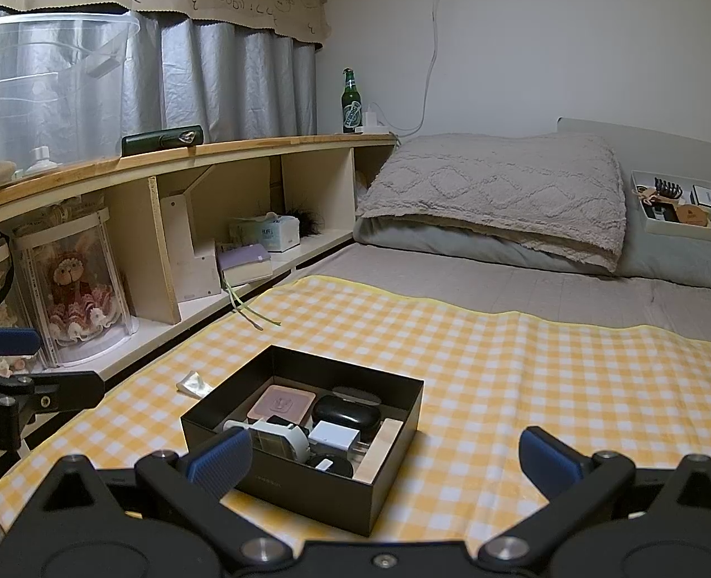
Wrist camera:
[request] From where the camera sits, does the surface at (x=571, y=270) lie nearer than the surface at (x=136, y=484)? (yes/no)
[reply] no
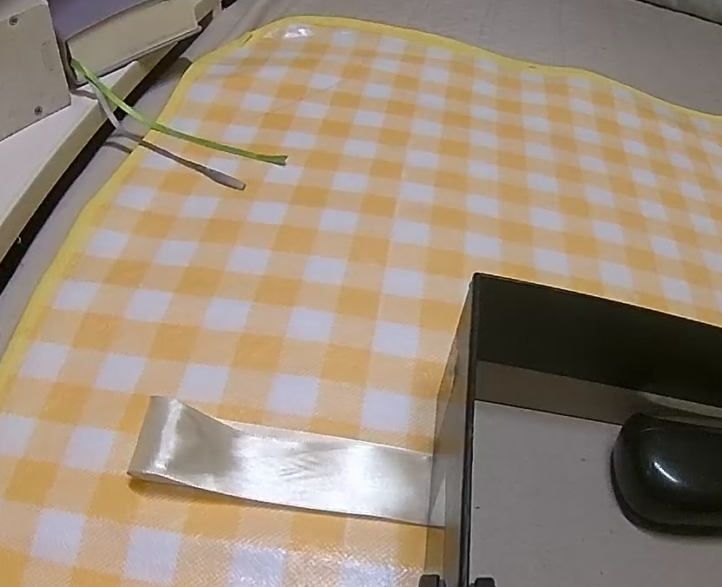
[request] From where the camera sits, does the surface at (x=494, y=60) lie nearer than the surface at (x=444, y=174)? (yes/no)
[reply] no
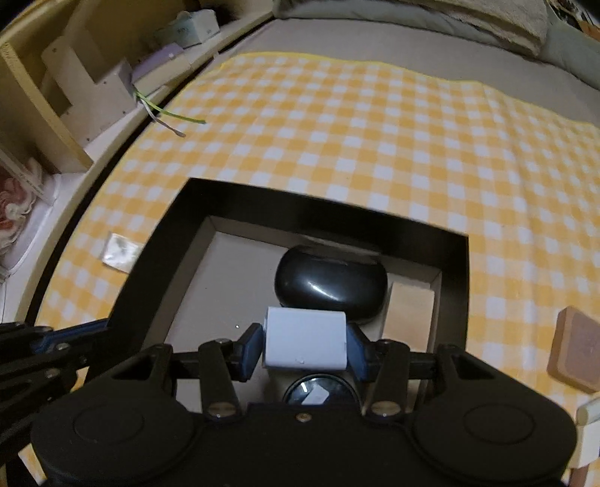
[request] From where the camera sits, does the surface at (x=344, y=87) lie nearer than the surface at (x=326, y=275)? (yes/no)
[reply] no
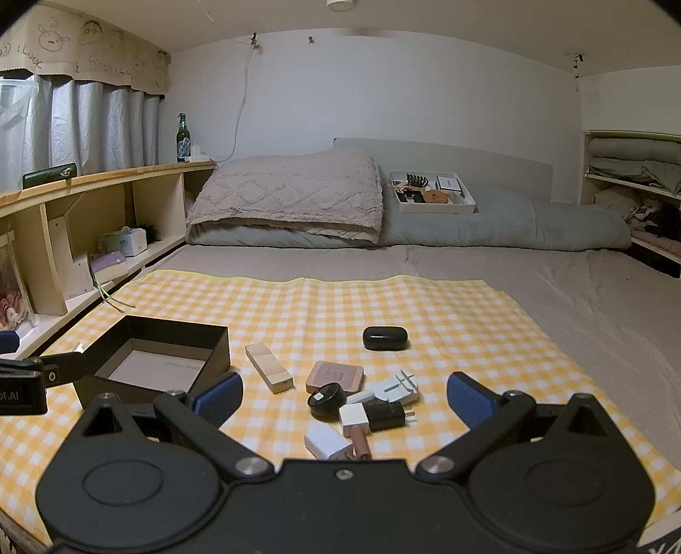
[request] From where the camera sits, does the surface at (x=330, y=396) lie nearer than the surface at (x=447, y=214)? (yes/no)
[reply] yes
